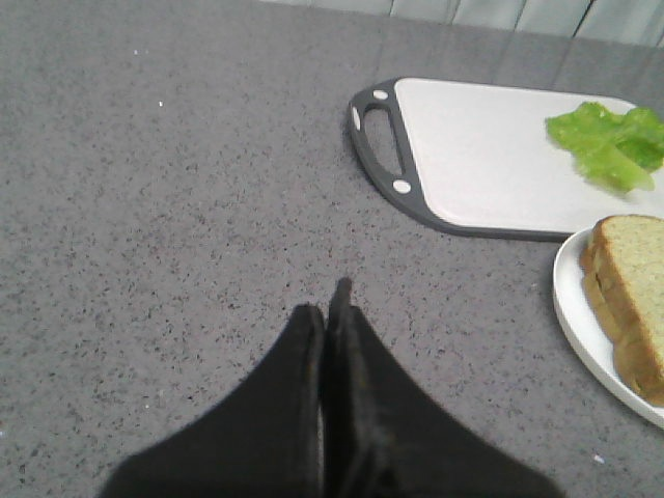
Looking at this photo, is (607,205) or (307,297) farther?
(607,205)

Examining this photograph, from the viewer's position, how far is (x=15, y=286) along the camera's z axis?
315 millimetres

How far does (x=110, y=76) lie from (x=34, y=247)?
0.227 metres

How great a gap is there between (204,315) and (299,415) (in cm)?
25.8

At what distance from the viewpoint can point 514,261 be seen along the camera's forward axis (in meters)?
0.394

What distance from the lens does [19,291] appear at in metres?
0.313

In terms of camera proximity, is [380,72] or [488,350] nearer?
[488,350]

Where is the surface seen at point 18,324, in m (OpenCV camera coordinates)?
(-0.183, 0.057, 0.298)

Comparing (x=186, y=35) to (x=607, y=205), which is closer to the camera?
(x=607, y=205)

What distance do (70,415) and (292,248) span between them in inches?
6.68

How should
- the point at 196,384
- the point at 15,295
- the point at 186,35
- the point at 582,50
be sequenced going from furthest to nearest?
the point at 582,50, the point at 186,35, the point at 15,295, the point at 196,384

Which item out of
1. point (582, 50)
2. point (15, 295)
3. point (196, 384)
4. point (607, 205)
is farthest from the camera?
point (582, 50)

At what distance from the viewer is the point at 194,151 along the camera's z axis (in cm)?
43.2

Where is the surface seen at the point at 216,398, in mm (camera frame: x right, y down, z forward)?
(-64, 95, 281)

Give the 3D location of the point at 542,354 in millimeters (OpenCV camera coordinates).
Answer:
(137, 84, 334)

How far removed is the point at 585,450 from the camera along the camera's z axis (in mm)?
290

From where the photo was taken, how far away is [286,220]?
15.33 inches

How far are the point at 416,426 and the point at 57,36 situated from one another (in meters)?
0.600

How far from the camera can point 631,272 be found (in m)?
0.346

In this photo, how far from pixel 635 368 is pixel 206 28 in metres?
0.543

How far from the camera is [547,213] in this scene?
43.3 cm

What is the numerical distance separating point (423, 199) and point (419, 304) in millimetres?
105

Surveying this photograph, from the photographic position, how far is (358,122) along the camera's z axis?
1.529 ft
